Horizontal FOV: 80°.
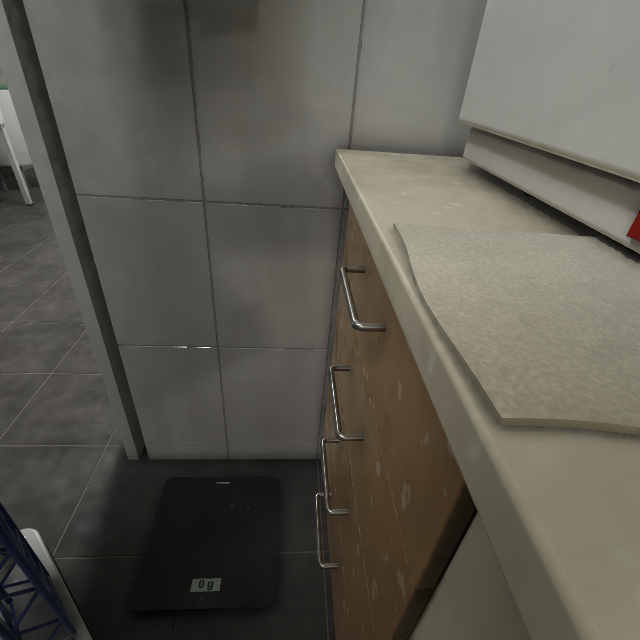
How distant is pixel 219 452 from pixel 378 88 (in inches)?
37.52

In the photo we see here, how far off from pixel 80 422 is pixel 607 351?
4.396 feet

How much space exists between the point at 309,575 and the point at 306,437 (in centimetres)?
32.0

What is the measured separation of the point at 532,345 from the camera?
0.188m

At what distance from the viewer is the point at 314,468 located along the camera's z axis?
3.564 feet

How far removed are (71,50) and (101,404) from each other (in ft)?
3.293

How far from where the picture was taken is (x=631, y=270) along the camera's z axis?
280 mm

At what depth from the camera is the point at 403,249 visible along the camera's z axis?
29.3 cm

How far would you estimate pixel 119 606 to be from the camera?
78.3cm

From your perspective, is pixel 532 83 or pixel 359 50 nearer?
pixel 532 83

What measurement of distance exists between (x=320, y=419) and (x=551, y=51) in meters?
0.872

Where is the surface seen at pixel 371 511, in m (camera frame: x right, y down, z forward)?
(0.060, 0.225, 0.448)

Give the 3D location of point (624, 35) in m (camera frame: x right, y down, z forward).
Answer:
(0.221, -0.206, 0.277)

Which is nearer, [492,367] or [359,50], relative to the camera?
[492,367]

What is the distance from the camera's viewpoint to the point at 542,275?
261mm

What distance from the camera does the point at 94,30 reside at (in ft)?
1.793

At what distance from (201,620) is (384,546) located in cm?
62.2

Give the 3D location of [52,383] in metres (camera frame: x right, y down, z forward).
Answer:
(-0.904, 0.215, 1.288)

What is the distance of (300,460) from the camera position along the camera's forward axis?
1.105m

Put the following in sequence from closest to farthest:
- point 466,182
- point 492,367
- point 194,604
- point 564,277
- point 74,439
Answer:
point 492,367 → point 564,277 → point 466,182 → point 194,604 → point 74,439

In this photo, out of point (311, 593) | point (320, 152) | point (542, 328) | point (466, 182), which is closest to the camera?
point (542, 328)

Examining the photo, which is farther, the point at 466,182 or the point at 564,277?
the point at 466,182

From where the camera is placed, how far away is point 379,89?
60.7 centimetres
